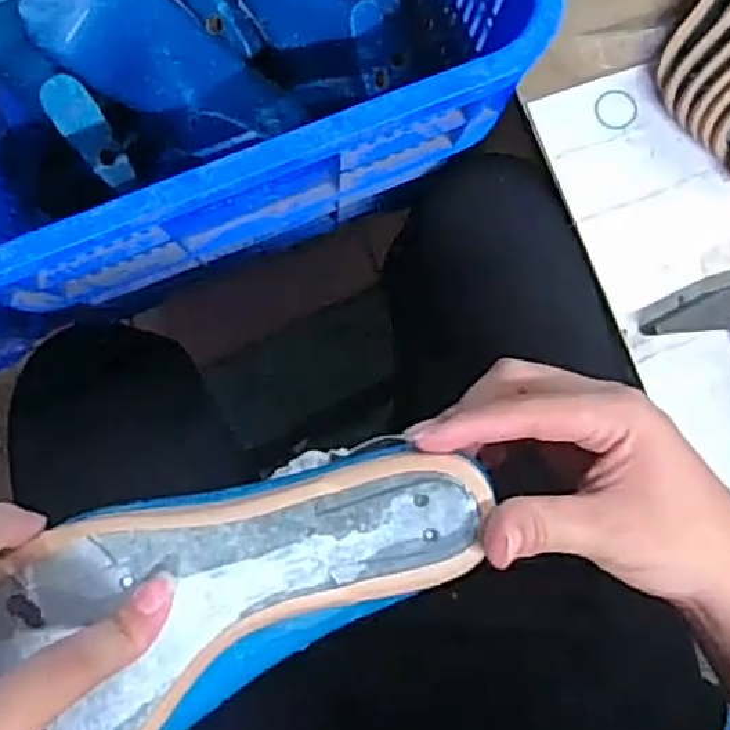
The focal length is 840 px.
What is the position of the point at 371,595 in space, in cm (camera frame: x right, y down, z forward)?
(0.2, 8.9, 35.9)

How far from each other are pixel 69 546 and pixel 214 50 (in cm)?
43.3

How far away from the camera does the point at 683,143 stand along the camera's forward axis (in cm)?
59.5

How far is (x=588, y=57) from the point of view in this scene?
0.59m

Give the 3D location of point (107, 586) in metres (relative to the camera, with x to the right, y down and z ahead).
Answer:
(-0.096, 0.079, 0.323)

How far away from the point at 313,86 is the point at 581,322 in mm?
278

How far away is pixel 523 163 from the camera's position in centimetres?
60.6

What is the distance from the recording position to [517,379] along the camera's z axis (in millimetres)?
390

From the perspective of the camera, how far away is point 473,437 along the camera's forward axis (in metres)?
0.37

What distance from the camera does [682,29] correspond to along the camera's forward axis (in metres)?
0.57

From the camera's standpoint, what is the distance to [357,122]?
44.5cm

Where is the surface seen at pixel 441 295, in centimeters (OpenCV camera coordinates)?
(5.8, -5.8, 64.3)

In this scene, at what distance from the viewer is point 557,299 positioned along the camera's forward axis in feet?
2.00

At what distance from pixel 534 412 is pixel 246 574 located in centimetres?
13.6

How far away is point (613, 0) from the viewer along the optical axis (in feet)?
1.97

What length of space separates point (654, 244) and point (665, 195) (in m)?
0.04
